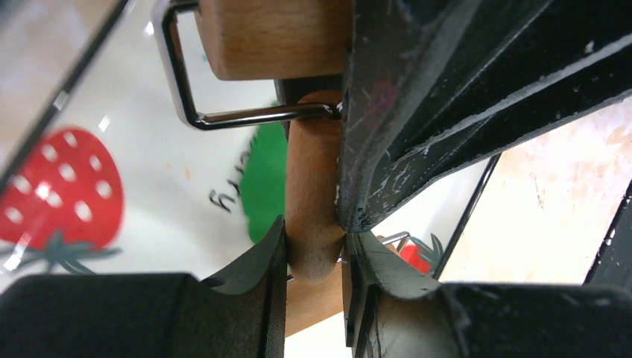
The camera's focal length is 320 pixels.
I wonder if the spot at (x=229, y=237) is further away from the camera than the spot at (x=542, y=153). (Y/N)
N
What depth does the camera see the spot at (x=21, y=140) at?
Around 176 millimetres
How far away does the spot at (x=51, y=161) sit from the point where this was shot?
Around 180 millimetres
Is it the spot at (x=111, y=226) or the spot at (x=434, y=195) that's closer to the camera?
The spot at (x=111, y=226)
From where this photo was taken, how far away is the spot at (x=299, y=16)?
Around 50 millimetres
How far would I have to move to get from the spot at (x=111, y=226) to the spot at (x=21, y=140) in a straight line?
Around 66 millimetres
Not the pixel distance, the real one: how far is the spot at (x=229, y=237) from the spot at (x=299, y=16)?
Around 180 millimetres
